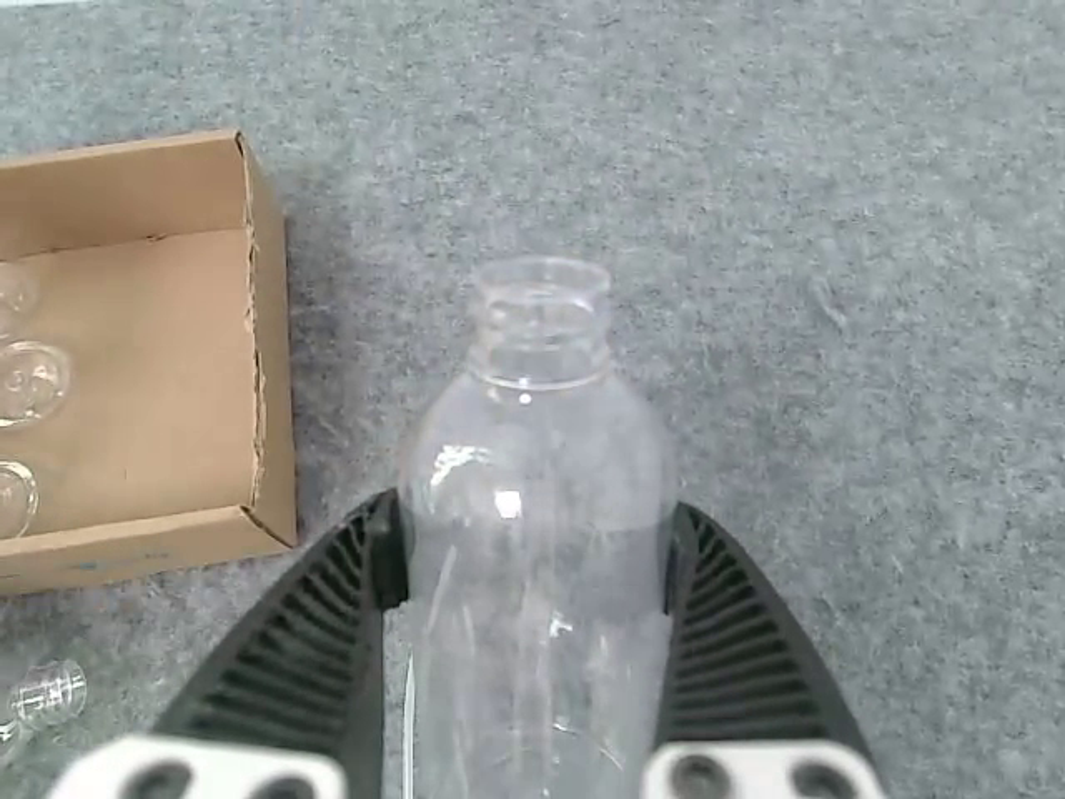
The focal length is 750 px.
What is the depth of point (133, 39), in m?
0.383
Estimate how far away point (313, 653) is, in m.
0.095
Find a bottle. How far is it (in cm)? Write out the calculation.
Position in the image: (538, 478)
Edges: (405, 528), (668, 528)
Size in pixels = 668 - 405 = 263 px
Real size ~ 4.4 cm
Distance = focal length * real size / size in pixels = 750 * 4.4 / 263 = 12.5 cm
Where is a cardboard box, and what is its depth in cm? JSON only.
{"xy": [153, 240], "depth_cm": 33.2}
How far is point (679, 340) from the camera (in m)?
0.300
